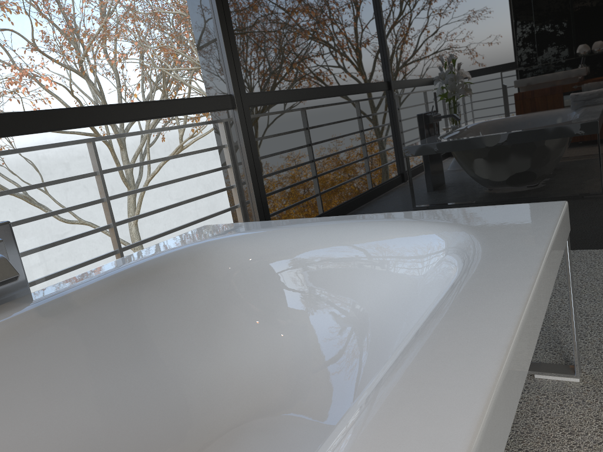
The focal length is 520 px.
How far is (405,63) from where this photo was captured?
272 centimetres

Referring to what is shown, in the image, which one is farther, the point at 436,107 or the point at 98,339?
the point at 436,107

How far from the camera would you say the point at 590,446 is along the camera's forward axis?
3.94 feet

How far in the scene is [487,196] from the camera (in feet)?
8.80

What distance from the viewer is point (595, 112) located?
2.34 meters

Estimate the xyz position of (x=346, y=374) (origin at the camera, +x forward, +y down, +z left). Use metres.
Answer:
(1.51, 0.44, -0.13)

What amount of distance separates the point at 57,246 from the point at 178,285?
234cm

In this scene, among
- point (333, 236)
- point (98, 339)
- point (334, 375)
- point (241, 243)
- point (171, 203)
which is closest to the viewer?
point (98, 339)

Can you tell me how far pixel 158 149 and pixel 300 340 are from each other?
324 centimetres

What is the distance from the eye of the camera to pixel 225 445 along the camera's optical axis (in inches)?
55.8

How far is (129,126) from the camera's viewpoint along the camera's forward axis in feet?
57.0

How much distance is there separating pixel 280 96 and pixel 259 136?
0.30 meters

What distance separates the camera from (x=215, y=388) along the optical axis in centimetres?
157

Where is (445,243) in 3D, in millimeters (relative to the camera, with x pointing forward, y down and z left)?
(1322, 59, -365)

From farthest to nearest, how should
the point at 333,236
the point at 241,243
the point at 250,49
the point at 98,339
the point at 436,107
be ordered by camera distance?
the point at 250,49
the point at 436,107
the point at 241,243
the point at 333,236
the point at 98,339

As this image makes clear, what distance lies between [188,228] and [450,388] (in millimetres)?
4192

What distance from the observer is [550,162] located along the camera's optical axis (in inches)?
98.0

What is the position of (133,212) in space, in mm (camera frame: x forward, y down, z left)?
(17415, -268, 5607)

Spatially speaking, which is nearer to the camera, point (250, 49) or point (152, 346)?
point (152, 346)

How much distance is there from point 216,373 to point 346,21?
80.1 inches

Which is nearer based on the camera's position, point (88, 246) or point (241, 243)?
point (241, 243)

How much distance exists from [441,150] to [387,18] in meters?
0.74

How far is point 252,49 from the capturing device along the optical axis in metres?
3.17
